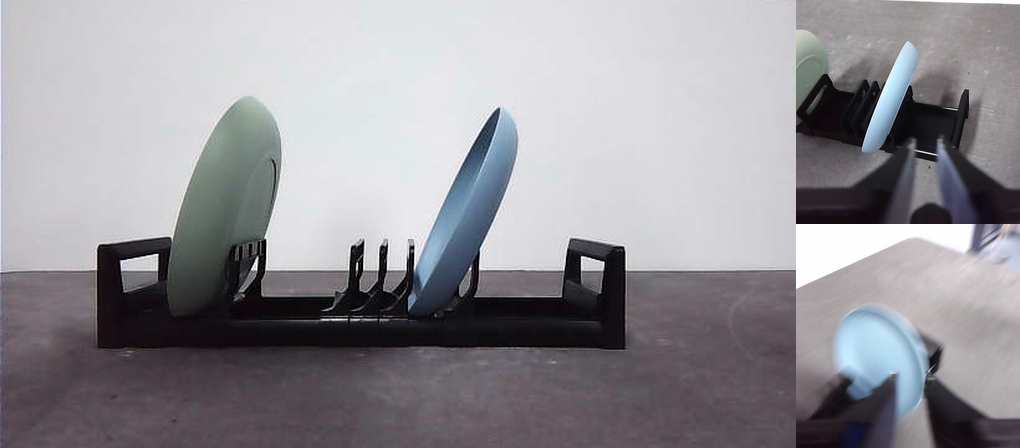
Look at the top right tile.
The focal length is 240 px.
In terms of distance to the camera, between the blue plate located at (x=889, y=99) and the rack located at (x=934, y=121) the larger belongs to the rack.
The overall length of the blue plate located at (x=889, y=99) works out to 6.8 in.
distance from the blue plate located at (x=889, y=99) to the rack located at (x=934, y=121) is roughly 7.3 in
